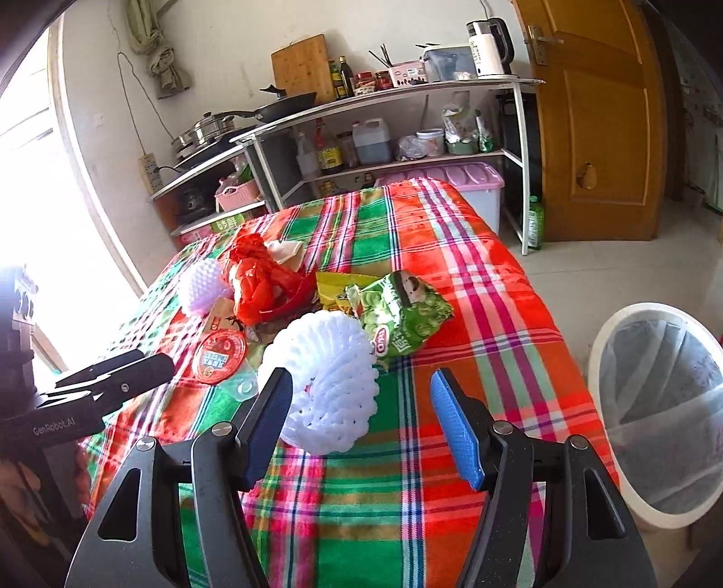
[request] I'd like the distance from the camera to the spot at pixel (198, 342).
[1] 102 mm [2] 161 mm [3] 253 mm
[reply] 3
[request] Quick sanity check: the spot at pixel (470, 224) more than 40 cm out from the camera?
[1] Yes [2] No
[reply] 2
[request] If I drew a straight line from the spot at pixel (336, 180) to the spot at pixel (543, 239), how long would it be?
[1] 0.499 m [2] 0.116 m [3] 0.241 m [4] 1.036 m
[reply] 4
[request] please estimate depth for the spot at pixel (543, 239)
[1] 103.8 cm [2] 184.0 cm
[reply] 1
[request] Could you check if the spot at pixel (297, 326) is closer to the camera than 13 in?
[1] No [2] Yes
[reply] 2
